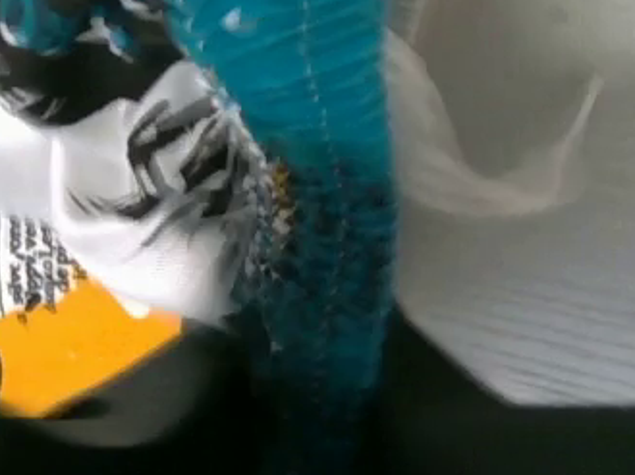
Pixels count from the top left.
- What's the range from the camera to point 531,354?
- 5.5 in
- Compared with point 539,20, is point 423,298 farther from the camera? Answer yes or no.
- yes
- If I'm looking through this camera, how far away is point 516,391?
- 5.9 in
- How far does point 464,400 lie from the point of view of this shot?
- 3.1 in
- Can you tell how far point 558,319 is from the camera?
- 5.1 in
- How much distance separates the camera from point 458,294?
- 5.5 in
